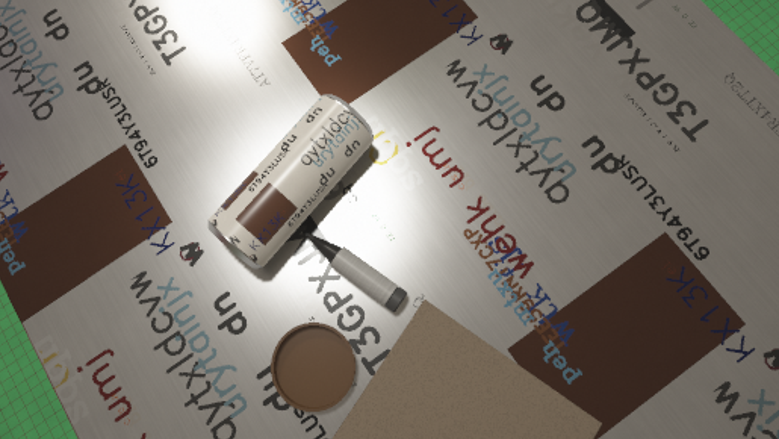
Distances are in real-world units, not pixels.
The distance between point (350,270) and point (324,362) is 6.9 cm.
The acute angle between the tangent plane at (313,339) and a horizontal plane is 0 deg.
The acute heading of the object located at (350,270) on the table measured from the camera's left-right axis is 35 deg.
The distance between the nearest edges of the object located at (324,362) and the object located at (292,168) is 4.9 cm.
